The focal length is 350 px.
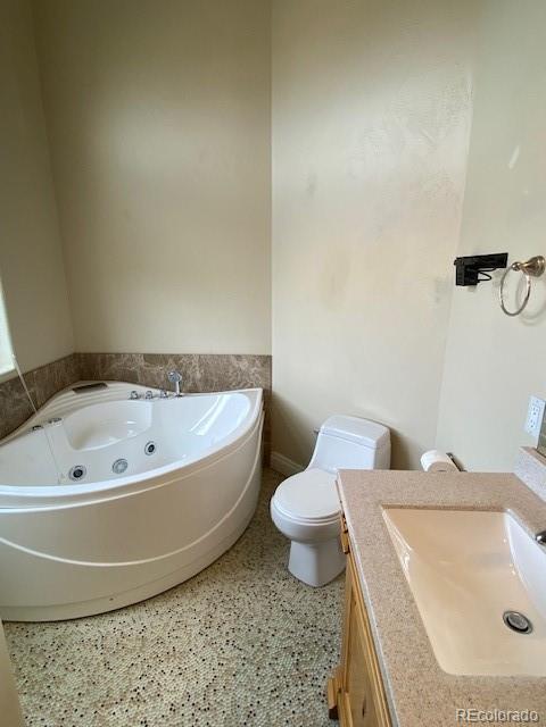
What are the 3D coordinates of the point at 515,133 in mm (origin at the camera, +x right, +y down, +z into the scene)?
(824, -781, 1194)

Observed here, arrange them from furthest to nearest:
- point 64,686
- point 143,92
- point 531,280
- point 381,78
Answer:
1. point 143,92
2. point 381,78
3. point 64,686
4. point 531,280

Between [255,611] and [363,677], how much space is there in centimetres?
95

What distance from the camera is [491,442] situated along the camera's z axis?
1.30 meters

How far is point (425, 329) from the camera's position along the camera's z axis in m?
1.78

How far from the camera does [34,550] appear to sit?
149 cm

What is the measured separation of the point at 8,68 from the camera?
2.05 m

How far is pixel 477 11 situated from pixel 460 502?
1.85m

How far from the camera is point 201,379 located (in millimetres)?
2715

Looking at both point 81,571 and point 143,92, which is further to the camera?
point 143,92

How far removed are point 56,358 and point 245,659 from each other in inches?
85.4

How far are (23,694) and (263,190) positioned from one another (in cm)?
277

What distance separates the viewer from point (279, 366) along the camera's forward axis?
2.59 meters

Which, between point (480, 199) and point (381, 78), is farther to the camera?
point (381, 78)

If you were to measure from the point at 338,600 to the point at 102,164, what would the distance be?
117 inches

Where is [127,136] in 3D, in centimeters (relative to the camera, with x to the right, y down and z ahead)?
(-97, -151, 235)

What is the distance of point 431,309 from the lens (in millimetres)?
1743

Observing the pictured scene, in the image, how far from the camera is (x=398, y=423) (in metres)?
1.97

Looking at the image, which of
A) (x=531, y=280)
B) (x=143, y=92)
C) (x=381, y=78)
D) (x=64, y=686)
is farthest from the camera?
(x=143, y=92)

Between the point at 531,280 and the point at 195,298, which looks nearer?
the point at 531,280

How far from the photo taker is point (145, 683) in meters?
1.35

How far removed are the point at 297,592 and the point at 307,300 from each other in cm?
164

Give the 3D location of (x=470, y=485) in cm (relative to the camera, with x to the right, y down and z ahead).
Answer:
(59, 37, 106)
